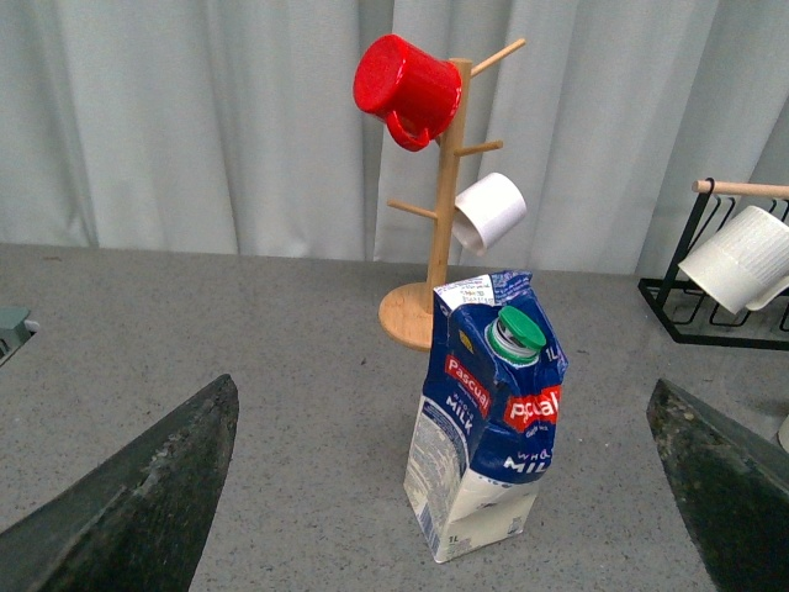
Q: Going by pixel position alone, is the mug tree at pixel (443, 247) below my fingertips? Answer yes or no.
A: No.
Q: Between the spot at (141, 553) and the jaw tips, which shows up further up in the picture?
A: The jaw tips.
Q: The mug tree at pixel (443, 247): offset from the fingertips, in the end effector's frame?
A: 44 millimeters right / 146 millimeters down / 412 millimeters forward.
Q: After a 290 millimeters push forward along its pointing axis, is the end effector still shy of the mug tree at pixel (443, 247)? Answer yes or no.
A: Yes.
